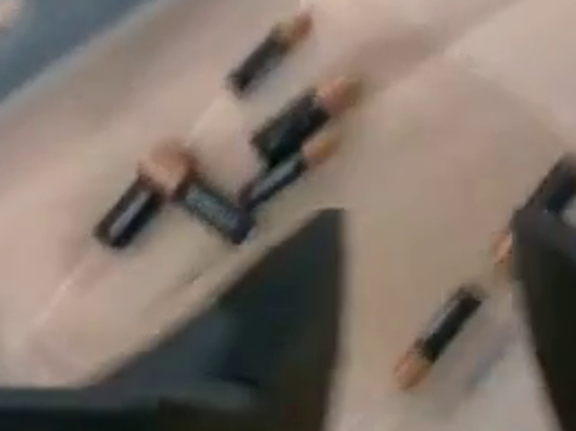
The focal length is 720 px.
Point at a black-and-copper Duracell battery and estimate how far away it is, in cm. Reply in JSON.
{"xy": [290, 32], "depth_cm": 29.6}
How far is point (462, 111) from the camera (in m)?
0.28
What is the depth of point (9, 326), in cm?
29.2
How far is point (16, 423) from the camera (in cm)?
3.5
